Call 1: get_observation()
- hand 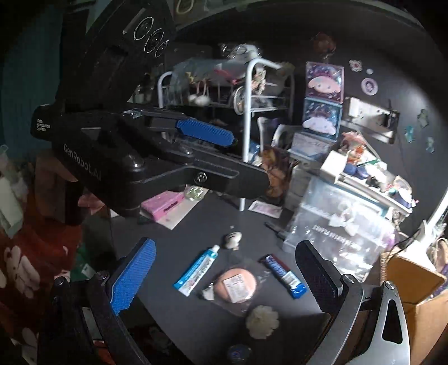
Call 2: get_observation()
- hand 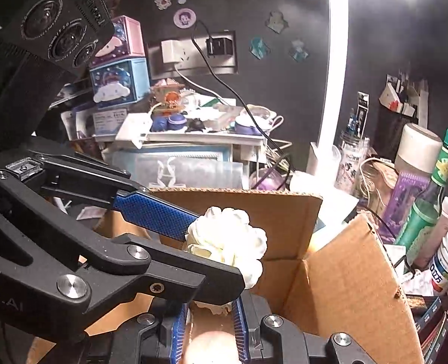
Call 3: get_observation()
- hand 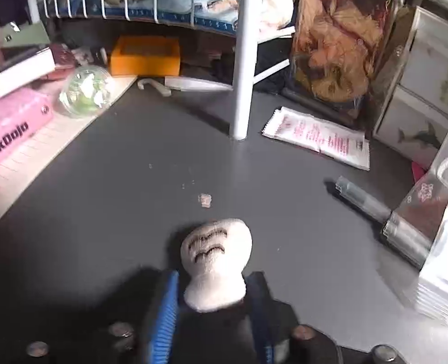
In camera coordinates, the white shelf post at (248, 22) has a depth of 14.4 cm.
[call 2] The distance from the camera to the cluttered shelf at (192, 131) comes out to 37.1 cm.
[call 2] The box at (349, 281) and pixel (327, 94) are 27.3 cm apart.
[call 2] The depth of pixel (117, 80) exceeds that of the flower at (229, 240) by 26.9 cm.
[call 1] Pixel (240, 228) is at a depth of 40.7 cm.
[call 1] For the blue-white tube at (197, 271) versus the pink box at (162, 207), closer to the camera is the blue-white tube.
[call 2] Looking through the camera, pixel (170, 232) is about 12.8 cm away.
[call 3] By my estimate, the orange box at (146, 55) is 25.5 cm from the camera.
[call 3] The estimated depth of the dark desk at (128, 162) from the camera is 18.6 cm.
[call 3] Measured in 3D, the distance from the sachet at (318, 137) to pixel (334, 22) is 10.2 cm.
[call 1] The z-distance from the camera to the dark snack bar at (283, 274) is 28.3 cm.
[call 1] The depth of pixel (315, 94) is 30.2 cm.
